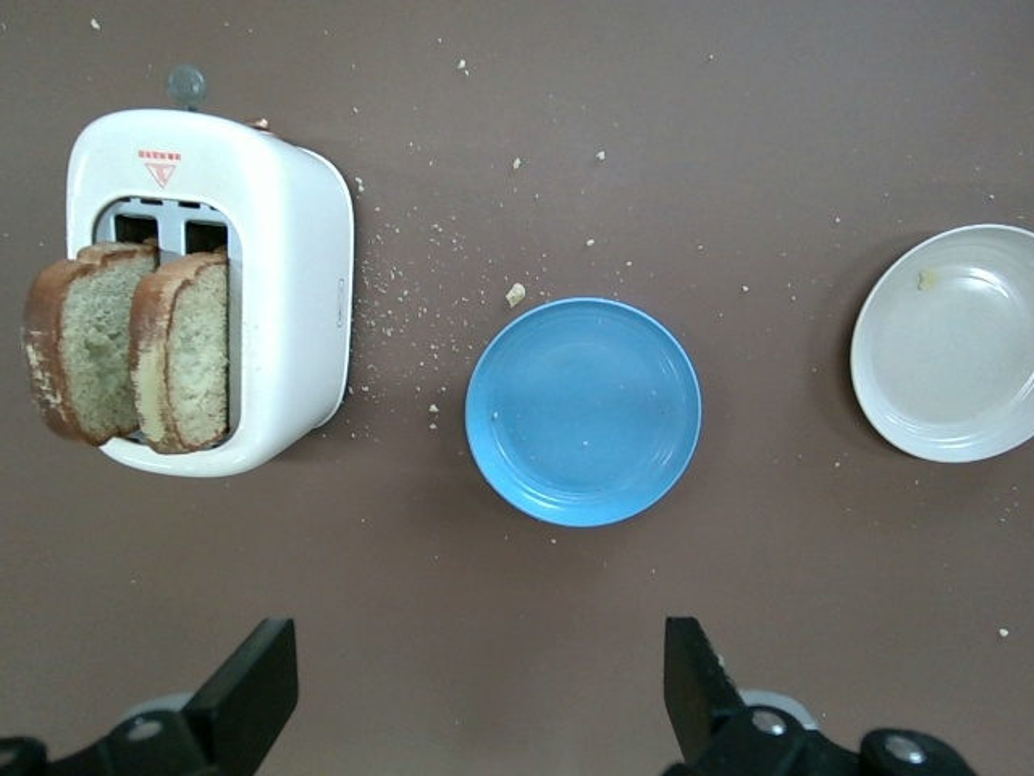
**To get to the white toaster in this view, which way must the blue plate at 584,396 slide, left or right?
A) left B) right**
A) left

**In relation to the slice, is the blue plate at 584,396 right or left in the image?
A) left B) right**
B) right

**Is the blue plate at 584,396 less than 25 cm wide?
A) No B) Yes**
B) Yes

